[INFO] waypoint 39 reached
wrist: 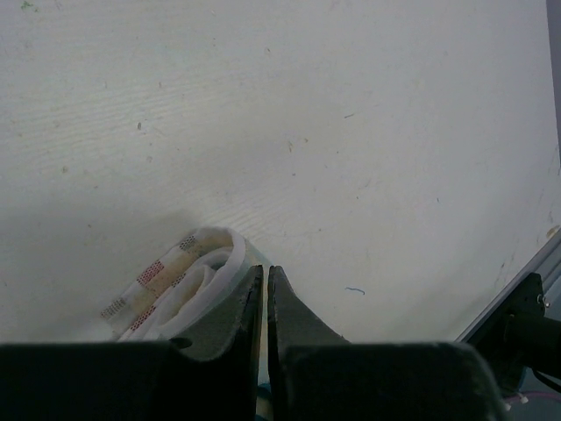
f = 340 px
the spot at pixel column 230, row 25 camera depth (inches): 8.4
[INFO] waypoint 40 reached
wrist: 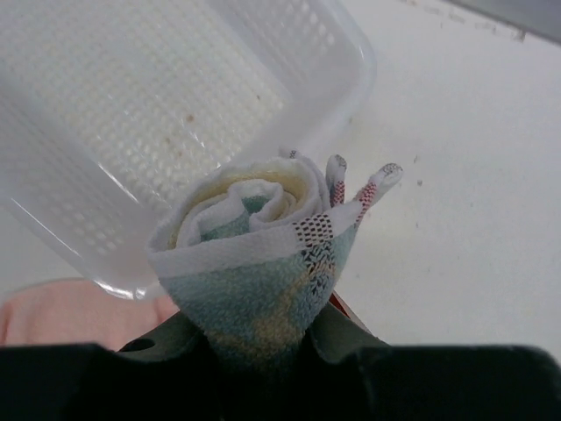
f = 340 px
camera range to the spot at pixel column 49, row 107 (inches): 12.1
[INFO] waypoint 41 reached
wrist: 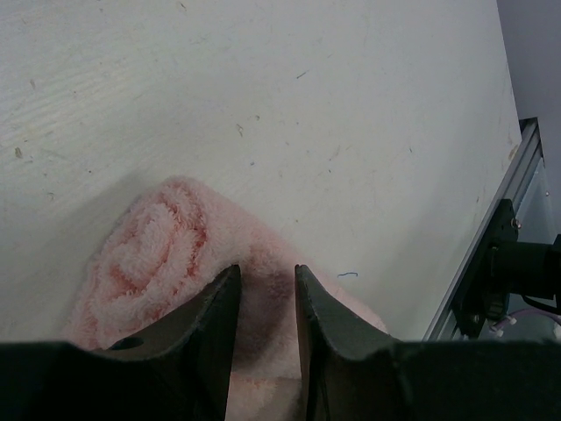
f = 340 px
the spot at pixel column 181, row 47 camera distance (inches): 6.5
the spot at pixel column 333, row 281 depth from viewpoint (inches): 9.5
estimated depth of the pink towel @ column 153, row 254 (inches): 5.2
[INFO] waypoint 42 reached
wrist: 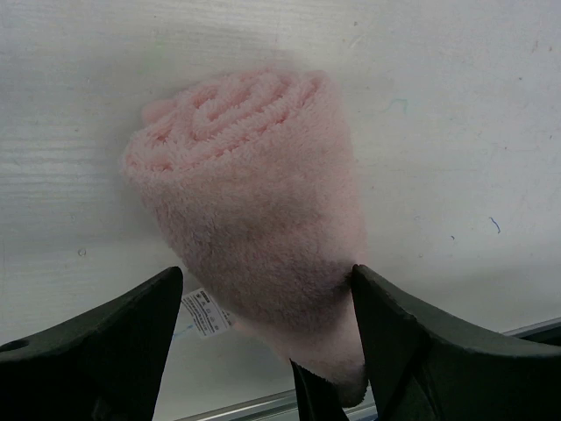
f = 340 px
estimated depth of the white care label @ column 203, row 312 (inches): 8.5
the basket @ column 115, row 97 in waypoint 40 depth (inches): 12.4
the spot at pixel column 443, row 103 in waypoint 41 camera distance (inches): 13.9
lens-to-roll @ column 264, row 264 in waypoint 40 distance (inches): 2.9
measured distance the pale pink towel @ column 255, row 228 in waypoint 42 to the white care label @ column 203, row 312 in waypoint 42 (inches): 4.4
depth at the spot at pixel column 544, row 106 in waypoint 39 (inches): 18.2
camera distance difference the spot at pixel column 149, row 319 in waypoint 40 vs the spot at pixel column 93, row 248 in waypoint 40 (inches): 2.8
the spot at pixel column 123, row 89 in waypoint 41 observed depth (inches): 5.9
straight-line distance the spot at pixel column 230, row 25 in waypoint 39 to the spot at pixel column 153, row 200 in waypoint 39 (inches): 4.7
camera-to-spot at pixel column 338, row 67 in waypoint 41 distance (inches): 9.6
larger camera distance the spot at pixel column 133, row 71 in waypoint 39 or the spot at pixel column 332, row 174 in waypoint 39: spot at pixel column 332, row 174 in waypoint 39
